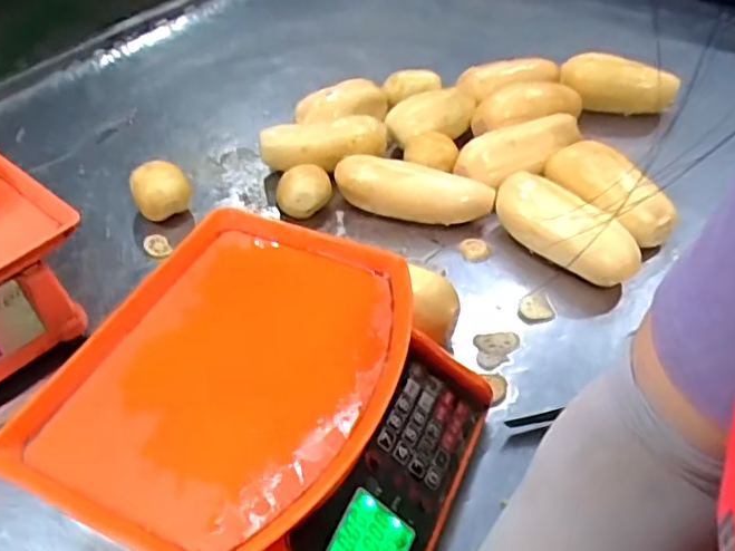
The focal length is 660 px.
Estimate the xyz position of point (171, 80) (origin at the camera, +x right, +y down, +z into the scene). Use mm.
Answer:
(-317, -314, 1056)

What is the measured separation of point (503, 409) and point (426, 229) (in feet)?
0.794

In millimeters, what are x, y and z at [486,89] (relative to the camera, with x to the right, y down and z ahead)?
(155, -241, 871)

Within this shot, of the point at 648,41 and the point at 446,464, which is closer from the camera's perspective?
the point at 446,464

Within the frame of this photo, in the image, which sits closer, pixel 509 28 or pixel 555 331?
pixel 555 331

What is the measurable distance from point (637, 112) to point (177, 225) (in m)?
0.624

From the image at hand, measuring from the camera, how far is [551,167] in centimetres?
76.9

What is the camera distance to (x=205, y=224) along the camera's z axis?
1.928ft

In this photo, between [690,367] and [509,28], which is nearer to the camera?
[690,367]

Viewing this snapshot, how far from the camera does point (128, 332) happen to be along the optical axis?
1.612 feet

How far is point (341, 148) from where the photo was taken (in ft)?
2.652

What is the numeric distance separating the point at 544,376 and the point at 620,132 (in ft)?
1.429

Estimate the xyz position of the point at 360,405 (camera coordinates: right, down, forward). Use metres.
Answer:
(-0.005, 0.088, 0.450)

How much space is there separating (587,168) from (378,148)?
247mm

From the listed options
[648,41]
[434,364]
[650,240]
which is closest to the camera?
[434,364]

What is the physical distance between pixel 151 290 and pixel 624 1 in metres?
1.097

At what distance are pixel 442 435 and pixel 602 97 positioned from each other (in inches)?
23.46

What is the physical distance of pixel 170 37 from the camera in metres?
1.173

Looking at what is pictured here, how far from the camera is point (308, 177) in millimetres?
740

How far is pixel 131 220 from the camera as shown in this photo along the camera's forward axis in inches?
31.42

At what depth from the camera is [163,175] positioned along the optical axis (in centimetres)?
76.4

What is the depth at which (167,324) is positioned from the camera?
1.662ft

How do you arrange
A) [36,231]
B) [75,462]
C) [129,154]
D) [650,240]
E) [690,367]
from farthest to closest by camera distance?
[129,154] → [650,240] → [36,231] → [75,462] → [690,367]
